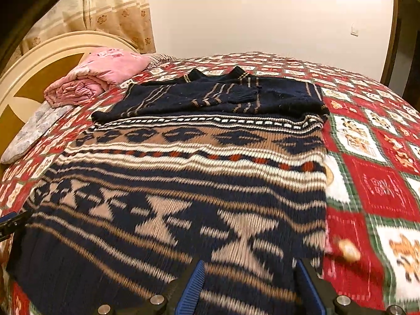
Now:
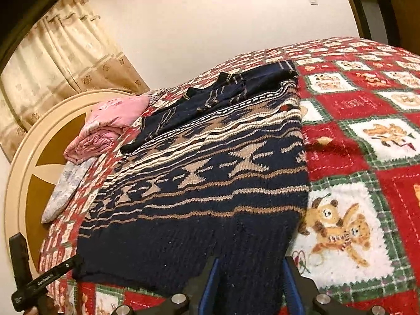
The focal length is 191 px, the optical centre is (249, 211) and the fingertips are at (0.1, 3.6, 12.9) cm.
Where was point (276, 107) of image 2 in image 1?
[297, 155]
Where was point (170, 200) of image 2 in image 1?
[123, 246]
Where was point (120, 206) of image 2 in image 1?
[64, 209]
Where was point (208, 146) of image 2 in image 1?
[191, 176]
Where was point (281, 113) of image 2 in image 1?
[302, 174]
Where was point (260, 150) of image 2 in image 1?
[267, 237]
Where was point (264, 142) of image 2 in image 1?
[275, 224]
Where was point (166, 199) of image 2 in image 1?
[118, 240]
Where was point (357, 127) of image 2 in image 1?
[384, 235]
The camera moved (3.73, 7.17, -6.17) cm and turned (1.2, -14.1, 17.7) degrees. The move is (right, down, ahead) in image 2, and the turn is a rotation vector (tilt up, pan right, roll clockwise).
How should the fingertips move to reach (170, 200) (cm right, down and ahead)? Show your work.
Same point in image 1: (123, 246)
Lens distortion: too large to triangulate
Depth by eye: about 21.0 cm
Right of the camera: about -9.2 cm
Down from the camera: about -1.4 cm
Offset = (right, down, depth) - fingertips = (-9.2, -1.4, 21.0) - (0.1, 3.6, 12.9) = (-9.3, -5.0, 8.1) cm
Between the fingers? no
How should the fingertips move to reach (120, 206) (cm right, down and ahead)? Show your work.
Same point in image 1: (64, 209)
Lens distortion: too large to triangulate
Depth by eye: about 25.8 cm
Right of the camera: about -20.8 cm
Down from the camera: about -1.0 cm
Offset = (right, down, depth) - fingertips = (-20.8, -1.0, 25.8) - (0.1, 3.6, 12.9) = (-20.9, -4.6, 12.9) cm
Between the fingers? no
